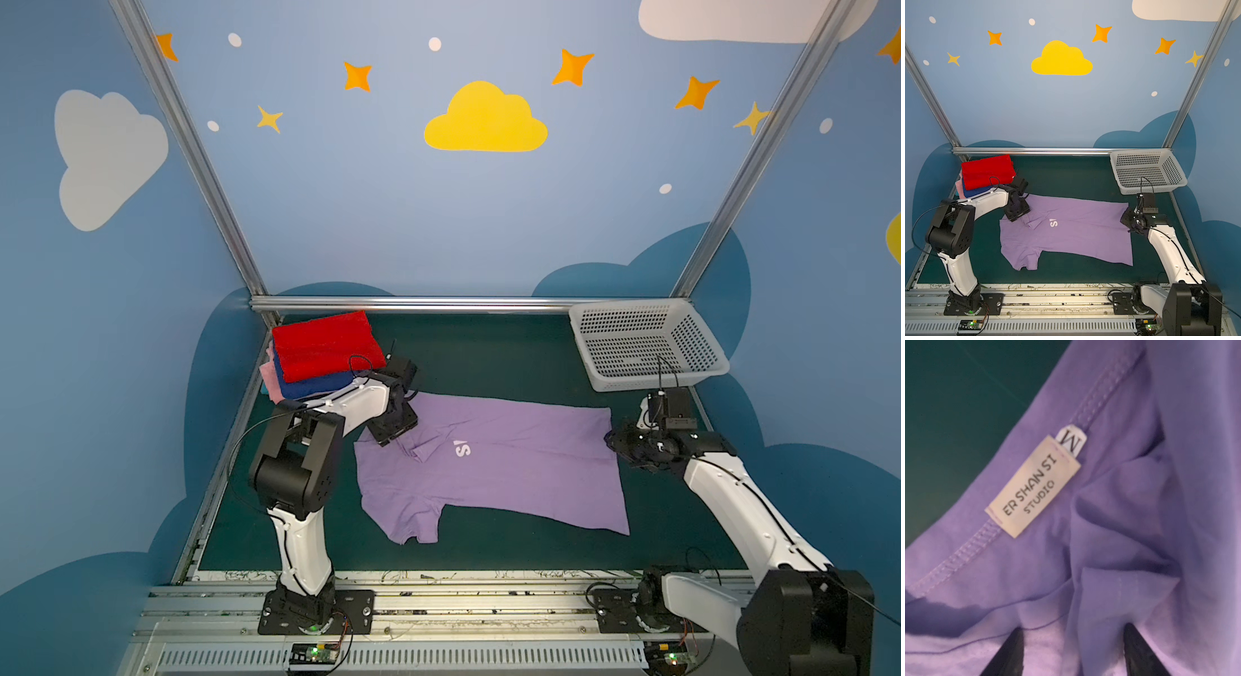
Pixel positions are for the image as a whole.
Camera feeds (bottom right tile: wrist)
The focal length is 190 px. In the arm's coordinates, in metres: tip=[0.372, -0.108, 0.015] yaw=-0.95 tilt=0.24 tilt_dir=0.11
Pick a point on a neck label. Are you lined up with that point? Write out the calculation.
Neck label: pixel (1033, 488)
Spot straight below the gripper: (1073, 629)
Offset right in the picture ≈ -0.017 m
Offset up in the picture ≈ 0.065 m
Picture right, in the arm's axes = (cos(yaw), sin(yaw)) = (cos(-0.95), sin(-0.95)) = (0.582, -0.813)
Picture up, in the arm's axes = (-sin(yaw), cos(yaw)) = (0.813, 0.582)
Move = offset right · picture right + offset up · picture up = -0.017 · (0.582, -0.813) + 0.065 · (0.813, 0.582) = (0.043, 0.052) m
Target = tip + move = (0.372, -0.108) + (0.043, 0.052) = (0.415, -0.056) m
Length of the move = √(0.043² + 0.052²) = 0.067 m
Lined up (within 0.02 m)? 0.067 ≥ 0.02, so no
